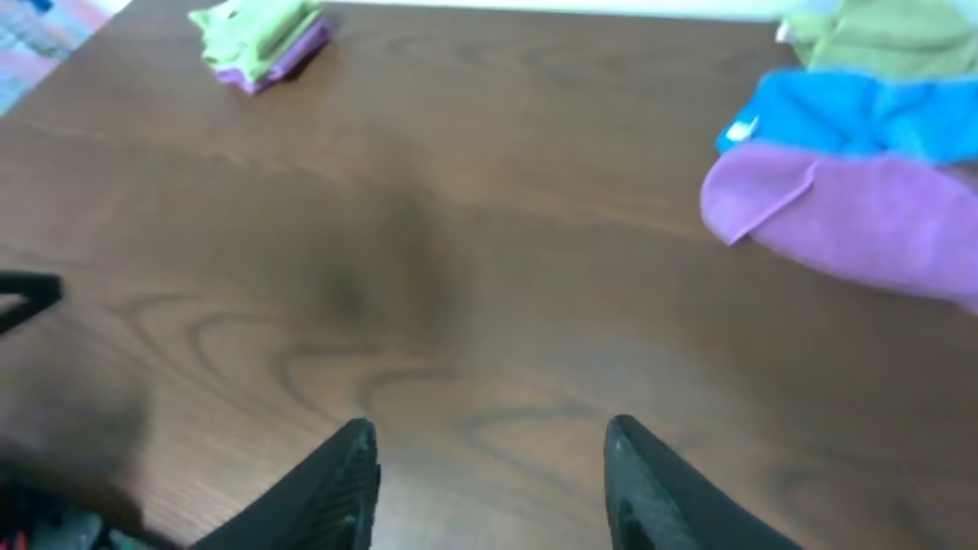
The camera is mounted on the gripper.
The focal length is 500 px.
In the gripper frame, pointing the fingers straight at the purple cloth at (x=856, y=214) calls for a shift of 0.304 m to the right and 0.053 m down.
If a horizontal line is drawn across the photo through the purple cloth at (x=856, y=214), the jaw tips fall below it.
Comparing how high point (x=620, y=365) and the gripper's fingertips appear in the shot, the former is higher.
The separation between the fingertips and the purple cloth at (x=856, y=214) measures 0.443 m.
